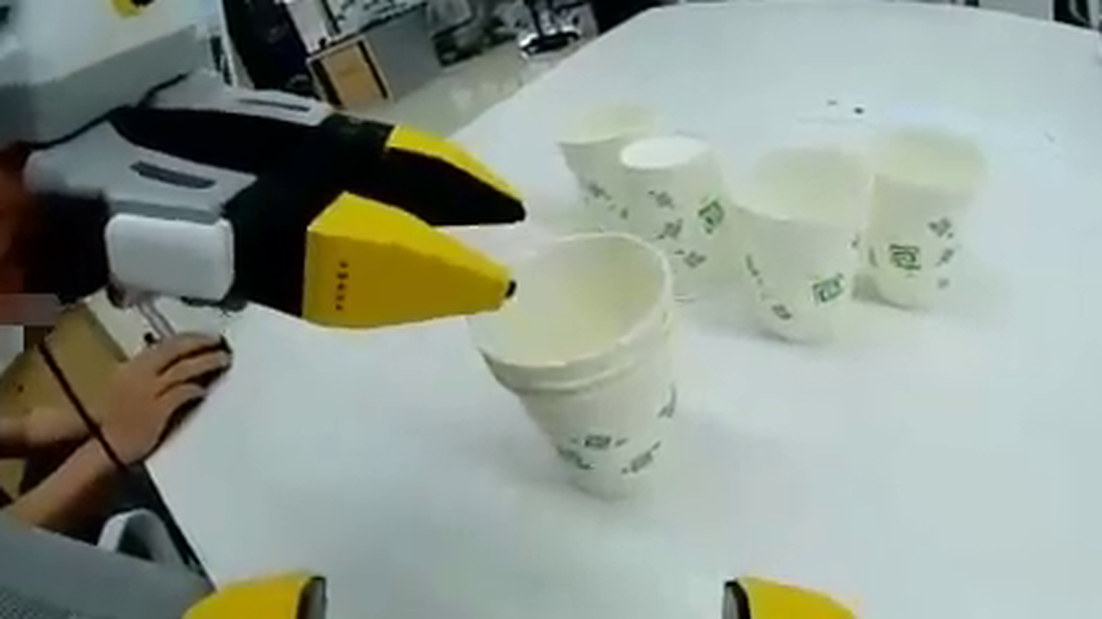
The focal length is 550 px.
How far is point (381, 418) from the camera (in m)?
0.335
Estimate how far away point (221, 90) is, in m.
0.152
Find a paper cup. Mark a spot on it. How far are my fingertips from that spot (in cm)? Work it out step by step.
Where the fingertips would meet: pixel (566, 537), depth ≈ 12.8 cm
Paper cup: pixel (589, 415), depth ≈ 19.6 cm
Ahead = object depth − fingertip depth = 19.6 − 12.8 = 6.8 cm
Right of the fingertips ≈ 1.4 cm
Down from the fingertips ≈ -1.8 cm
Straight-line distance = √(ahead² + right² + down²) = √(6.8² + 1.4² + (-1.8)²) = 7.2 cm
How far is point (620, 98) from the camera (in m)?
0.641
